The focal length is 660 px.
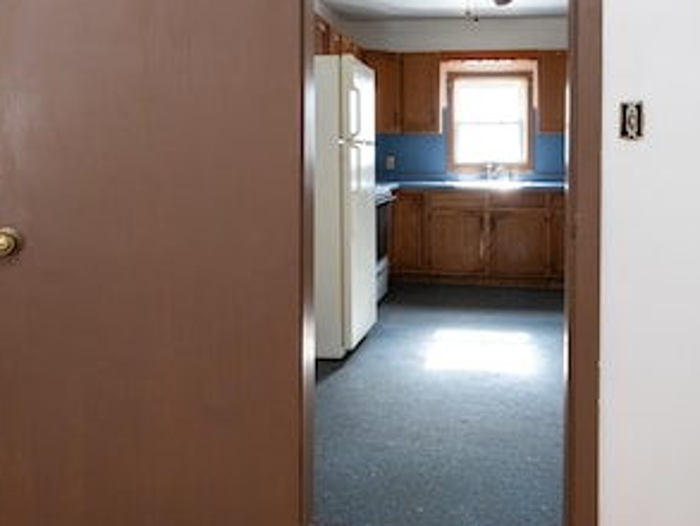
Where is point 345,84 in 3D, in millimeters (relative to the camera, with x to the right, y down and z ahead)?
(-14, -990, 3564)

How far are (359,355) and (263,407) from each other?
2.15 m

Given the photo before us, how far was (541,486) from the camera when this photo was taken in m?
2.36

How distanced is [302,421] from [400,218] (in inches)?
167

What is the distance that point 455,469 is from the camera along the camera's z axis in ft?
8.25

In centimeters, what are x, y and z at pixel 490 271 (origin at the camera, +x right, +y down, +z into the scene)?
(127, 5, 585)

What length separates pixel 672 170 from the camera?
1.66 meters

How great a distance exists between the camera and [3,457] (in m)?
1.71

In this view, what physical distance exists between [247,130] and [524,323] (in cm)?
331

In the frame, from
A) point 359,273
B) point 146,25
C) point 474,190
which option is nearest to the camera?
point 146,25

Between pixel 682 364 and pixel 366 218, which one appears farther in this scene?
pixel 366 218

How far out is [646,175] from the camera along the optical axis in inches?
65.8

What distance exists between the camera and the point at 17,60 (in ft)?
5.19

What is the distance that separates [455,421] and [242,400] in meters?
1.39

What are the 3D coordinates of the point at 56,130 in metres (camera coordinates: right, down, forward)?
(-0.69, -0.32, 1.61)

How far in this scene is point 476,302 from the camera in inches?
207

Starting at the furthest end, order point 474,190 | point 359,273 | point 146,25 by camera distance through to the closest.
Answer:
point 474,190 > point 359,273 > point 146,25

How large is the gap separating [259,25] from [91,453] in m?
1.14

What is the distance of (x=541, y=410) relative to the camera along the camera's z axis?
9.96ft

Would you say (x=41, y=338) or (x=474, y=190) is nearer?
(x=41, y=338)

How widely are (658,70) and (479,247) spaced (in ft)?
13.9

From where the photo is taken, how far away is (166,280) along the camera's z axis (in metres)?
1.73

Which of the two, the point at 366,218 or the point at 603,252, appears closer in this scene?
the point at 603,252
